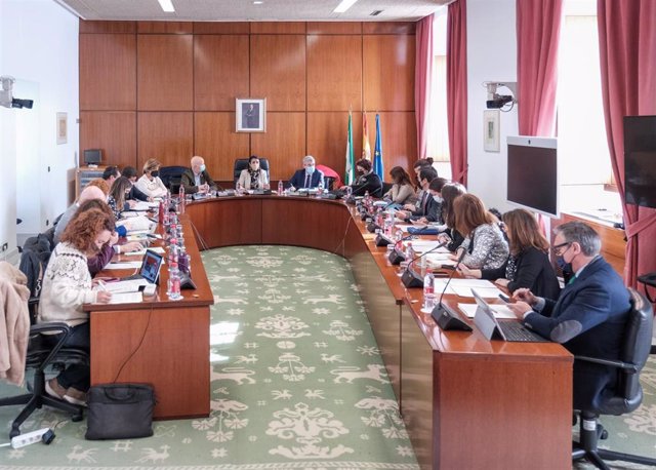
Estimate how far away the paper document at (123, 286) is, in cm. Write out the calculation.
Opposite edges: (104, 288), (149, 283)
Physical size parallel to the image plane ≈ 25.8 cm
Size in pixels = √((149 − 104)² + (288 − 283)²) = 45 px
Focal length ≈ 730 px
Depth = focal length × physical size ÷ size in pixels = 730 × 25.8 ÷ 45 = 418.5 cm
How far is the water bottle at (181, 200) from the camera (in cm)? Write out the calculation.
Opposite edges: (181, 184), (180, 214)
Physical size parallel to the image plane ≈ 34.5 cm
Size in pixels = √((181 − 180)² + (214 − 184)²) = 30 px
Depth = focal length × physical size ÷ size in pixels = 730 × 34.5 ÷ 30 = 839.5 cm
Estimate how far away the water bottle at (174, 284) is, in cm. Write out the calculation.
Opposite edges: (171, 263), (175, 300)
Physical size parallel to the image plane ≈ 20.8 cm
Size in pixels = √((175 − 171)² + (300 − 263)²) = 37 px
Depth = focal length × physical size ÷ size in pixels = 730 × 20.8 ÷ 37 = 410.4 cm
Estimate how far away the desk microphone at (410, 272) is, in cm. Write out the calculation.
Opposite edges: (440, 243), (416, 288)
Physical size parallel to the image plane ≈ 30.0 cm
Size in pixels = √((440 − 416)² + (288 − 243)²) = 51 px
Depth = focal length × physical size ÷ size in pixels = 730 × 30.0 ÷ 51 = 429.4 cm
